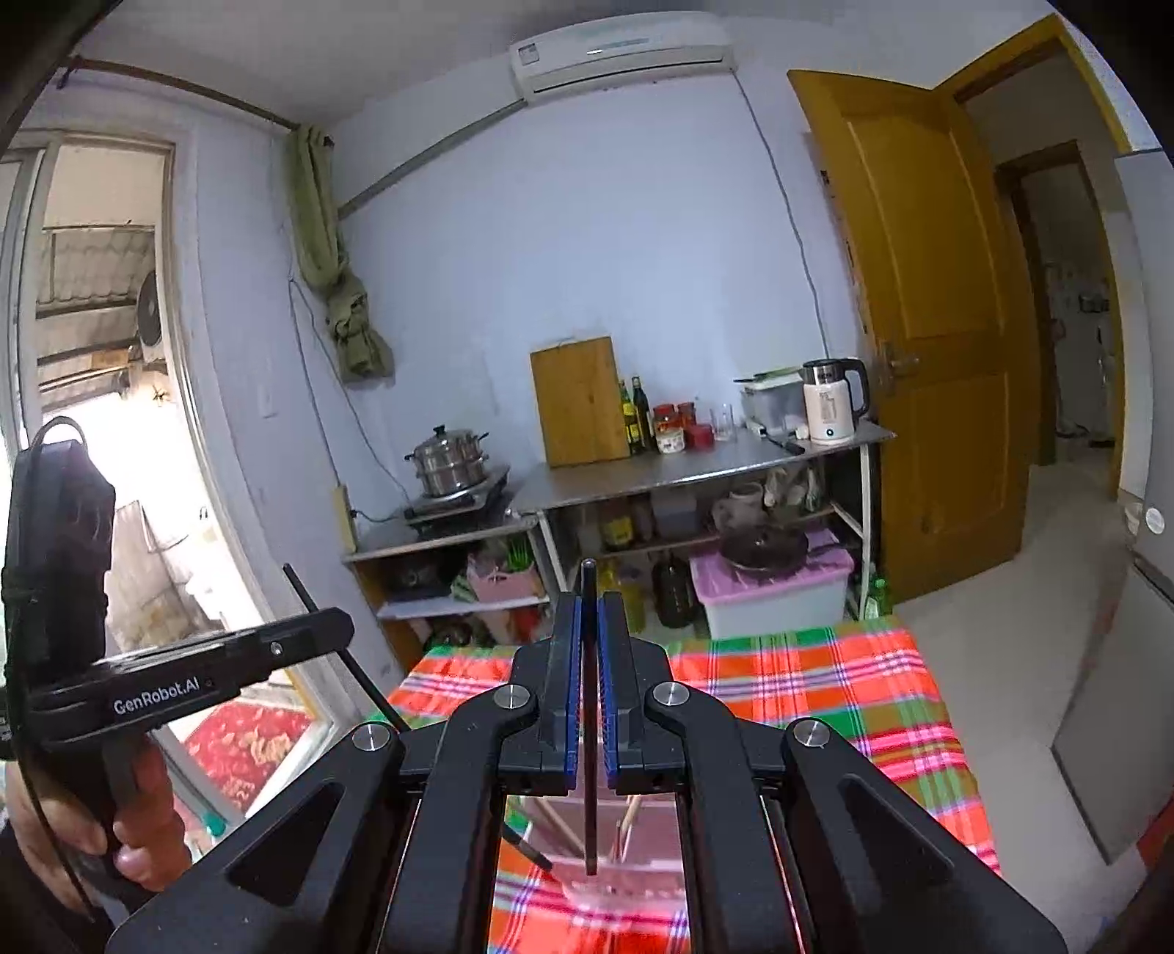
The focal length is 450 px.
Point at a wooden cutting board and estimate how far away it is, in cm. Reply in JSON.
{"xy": [577, 382], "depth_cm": 159.1}
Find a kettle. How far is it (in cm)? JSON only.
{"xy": [833, 419], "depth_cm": 112.7}
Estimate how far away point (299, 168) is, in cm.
115.1
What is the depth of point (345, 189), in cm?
142.3
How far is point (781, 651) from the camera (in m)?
0.526
